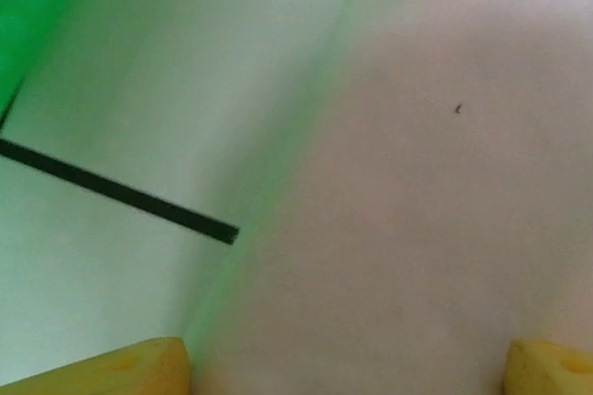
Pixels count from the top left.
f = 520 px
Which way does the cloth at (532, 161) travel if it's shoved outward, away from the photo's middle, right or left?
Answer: right
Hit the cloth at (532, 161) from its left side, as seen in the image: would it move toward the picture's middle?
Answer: no
